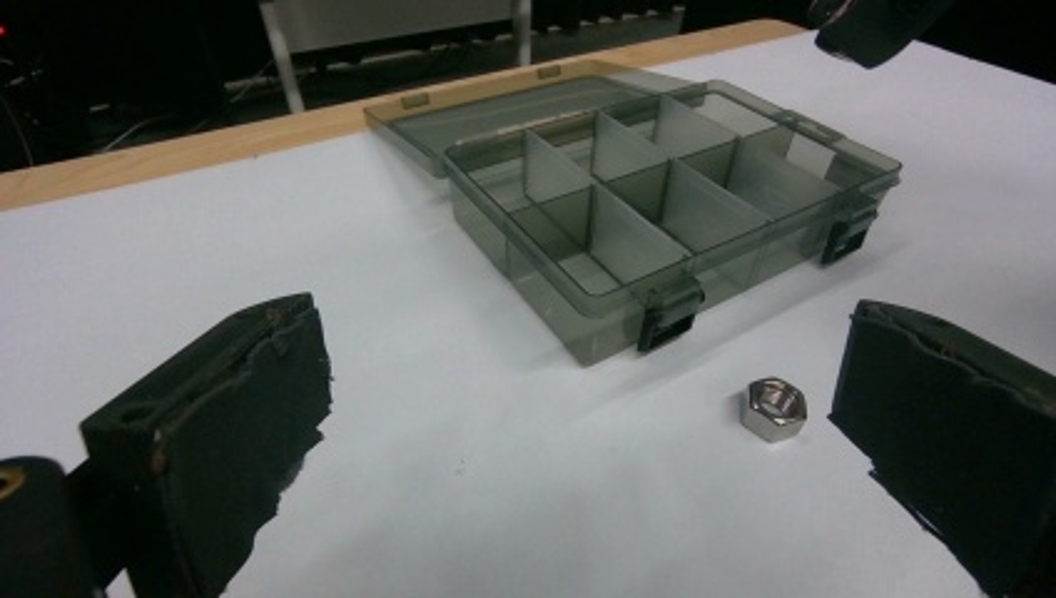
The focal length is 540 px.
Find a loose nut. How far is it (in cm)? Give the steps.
Position in the image: (775, 409)
Opposite edges: (756, 435), (790, 384)
Size in the image = √((790 − 756)² + (435 − 384)²) = 61 px
Physical size ≈ 2.4 cm
Distance from the camera = focal length × physical size / size in the image = 540 × 2.4 / 61 = 21.2 cm
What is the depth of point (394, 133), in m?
0.353
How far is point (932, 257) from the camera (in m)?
0.283
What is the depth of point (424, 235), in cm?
29.0
